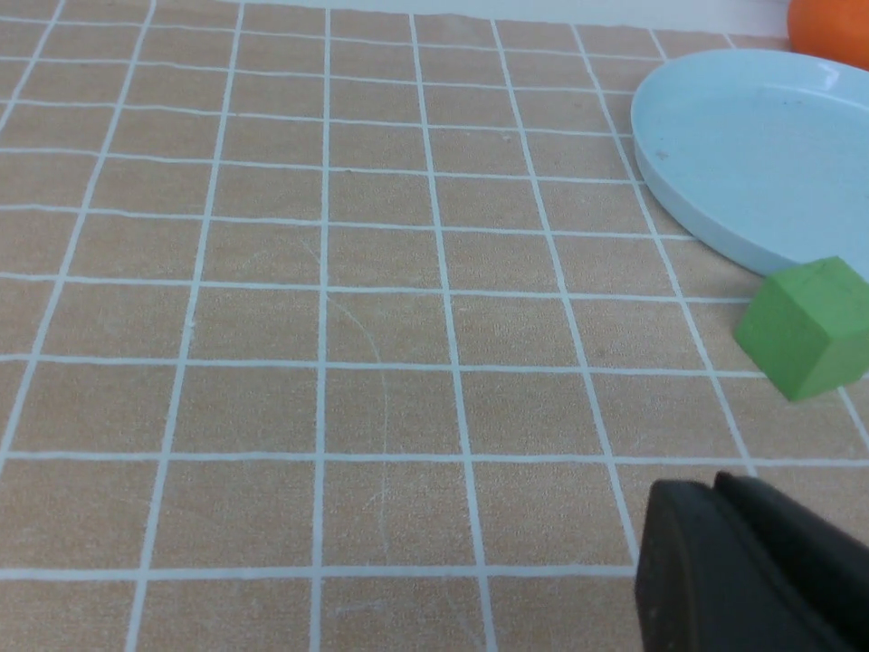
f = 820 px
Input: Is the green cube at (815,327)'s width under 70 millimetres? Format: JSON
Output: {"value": true}
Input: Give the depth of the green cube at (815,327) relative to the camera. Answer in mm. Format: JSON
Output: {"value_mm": 266}
